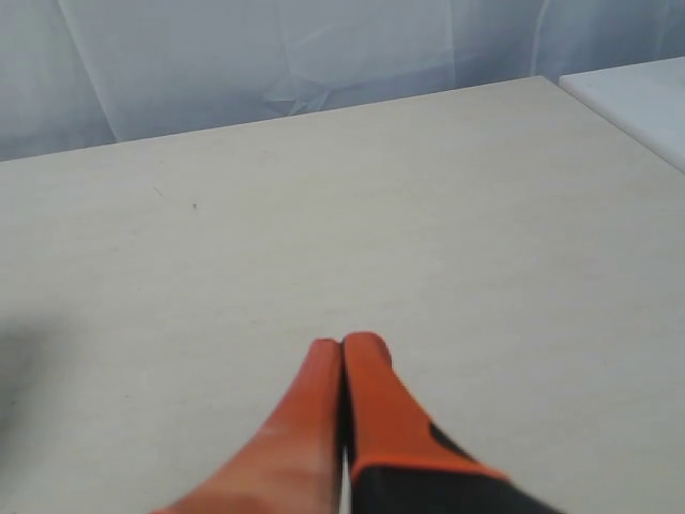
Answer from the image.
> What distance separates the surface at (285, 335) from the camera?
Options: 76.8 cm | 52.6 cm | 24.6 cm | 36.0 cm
36.0 cm
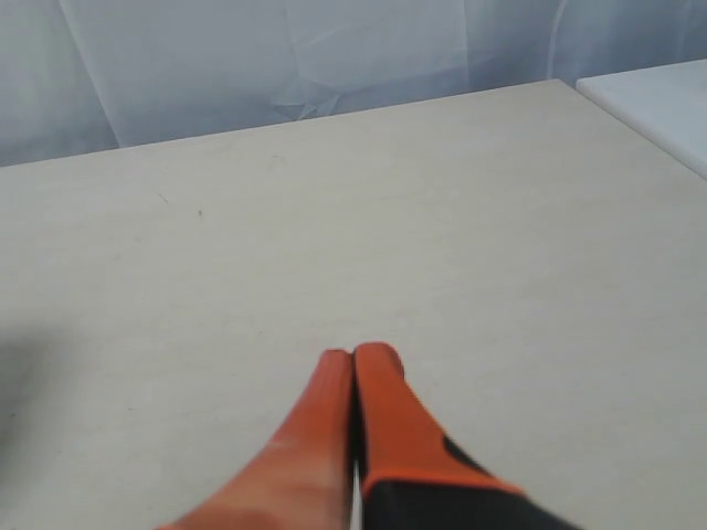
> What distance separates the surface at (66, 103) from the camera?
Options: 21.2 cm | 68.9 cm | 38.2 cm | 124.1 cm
68.9 cm
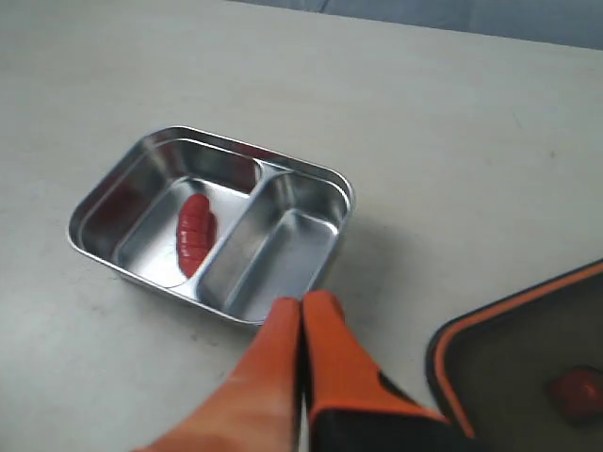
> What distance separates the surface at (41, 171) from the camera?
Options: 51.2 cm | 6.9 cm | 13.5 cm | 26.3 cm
51.2 cm
